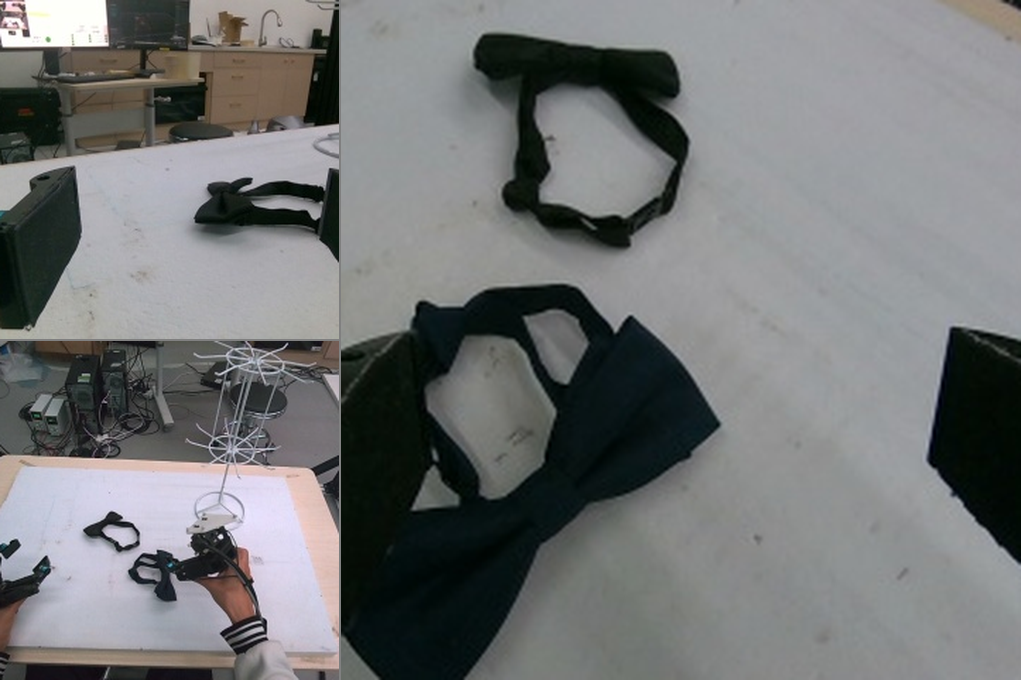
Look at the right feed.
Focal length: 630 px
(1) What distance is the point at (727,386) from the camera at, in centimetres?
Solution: Its depth is about 22.6 centimetres.
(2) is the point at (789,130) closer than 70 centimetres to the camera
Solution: yes
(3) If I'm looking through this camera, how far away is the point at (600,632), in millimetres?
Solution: That's 178 millimetres.
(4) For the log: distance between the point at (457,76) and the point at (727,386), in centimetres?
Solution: It's about 20.9 centimetres.
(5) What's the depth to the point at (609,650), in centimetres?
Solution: Estimated at 17.6 centimetres.
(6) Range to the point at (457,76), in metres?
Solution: Roughly 0.300 metres from the viewpoint.
